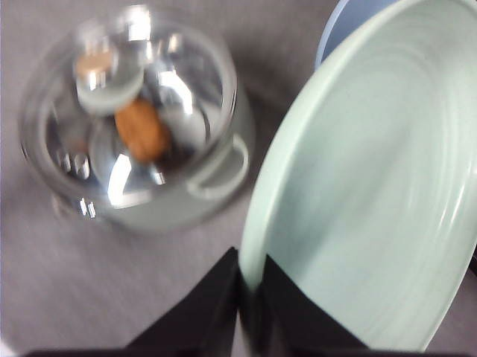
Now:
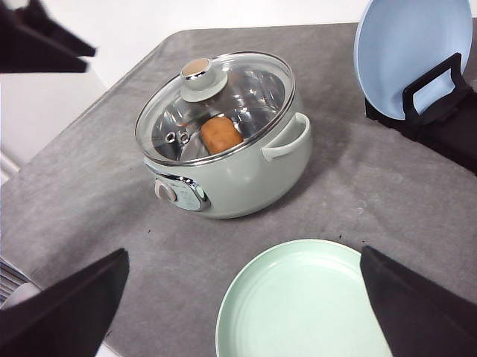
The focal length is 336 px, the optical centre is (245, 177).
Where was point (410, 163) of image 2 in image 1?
hidden
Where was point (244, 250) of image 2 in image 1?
[167, 267]
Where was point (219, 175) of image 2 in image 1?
[133, 214]
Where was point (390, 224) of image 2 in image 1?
hidden
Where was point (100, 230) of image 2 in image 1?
[1, 214]
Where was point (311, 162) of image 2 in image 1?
[251, 161]
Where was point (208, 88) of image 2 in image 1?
[116, 90]
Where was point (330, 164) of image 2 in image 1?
hidden
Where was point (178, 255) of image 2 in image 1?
[94, 263]
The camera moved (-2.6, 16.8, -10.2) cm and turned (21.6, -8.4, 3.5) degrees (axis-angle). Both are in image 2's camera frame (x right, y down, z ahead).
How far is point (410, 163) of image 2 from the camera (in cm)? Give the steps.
Match in image 1: hidden, so can't triangulate
Depth by eye ≈ 47.1 cm
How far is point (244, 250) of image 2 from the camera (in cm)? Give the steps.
Match in image 1: (167, 267)
Lens distortion: small
Corrected for the turn = (167, 267) rotated by (-21.6, 8.4, -3.5) degrees = (219, 426)
Shift in y = 426 - 250 = 176 px
Pixels from centre = 426 - 177 = 249 px
Depth = (focal length · move down - pixels from centre · move ahead) / shift = (336 · 16.8 - 249 · (-10.2)) / 176 = (5644.8 - (-2539.8)) / 176 = 8184.6 / 176 = 46.5 cm
